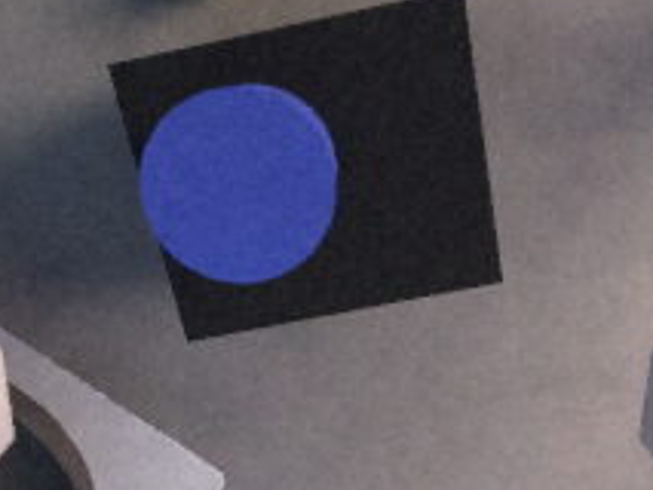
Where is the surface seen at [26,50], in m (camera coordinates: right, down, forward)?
(-0.136, -0.087, 0.309)

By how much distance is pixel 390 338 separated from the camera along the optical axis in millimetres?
342

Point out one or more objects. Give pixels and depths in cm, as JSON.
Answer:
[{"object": "cylinder", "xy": [240, 182], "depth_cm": 18.4}, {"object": "box", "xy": [384, 154], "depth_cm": 22.6}]

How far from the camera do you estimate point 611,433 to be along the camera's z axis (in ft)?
1.161

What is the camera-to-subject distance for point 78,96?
0.314 meters

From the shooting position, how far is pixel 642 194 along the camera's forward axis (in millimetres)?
323

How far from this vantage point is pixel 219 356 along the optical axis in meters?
0.345

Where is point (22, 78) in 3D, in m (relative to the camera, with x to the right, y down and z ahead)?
(-0.139, -0.076, 0.312)

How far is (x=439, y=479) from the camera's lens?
1.187ft

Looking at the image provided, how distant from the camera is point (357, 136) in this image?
225 mm

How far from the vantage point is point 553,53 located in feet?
1.008
